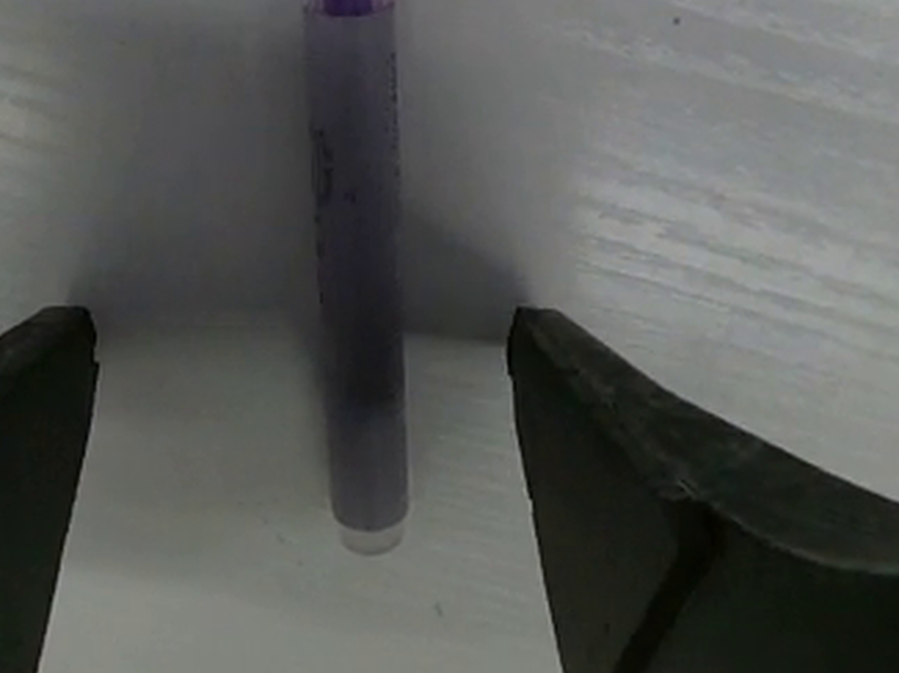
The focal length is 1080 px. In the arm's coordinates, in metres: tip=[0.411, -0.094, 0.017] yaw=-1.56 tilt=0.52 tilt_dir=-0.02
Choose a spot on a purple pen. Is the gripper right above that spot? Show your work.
Purple pen: pixel (348, 20)
Going straight down, the gripper lands at: (299, 324)
Offset right in the image ≈ 0.006 m
Offset up in the image ≈ 0.043 m
Image right, in the arm's axes = (cos(yaw), sin(yaw)) = (cos(-1.56), sin(-1.56)) = (0.011, -1.000)
Image up, in the arm's axes = (-sin(yaw), cos(yaw)) = (1.000, 0.011)
Move = offset right * image right + offset up * image up = 0.006 * (0.011, -1.000) + 0.043 * (1.000, 0.011) = (0.043, -0.006) m
Goal = tip + move = (0.411, -0.094) + (0.043, -0.006) = (0.454, -0.100) m
Distance to move = sqrt(0.043^2 + (-0.006)^2) = 0.043 m
Lined up (within 0.02 m)? 0.043 >= 0.02, so no
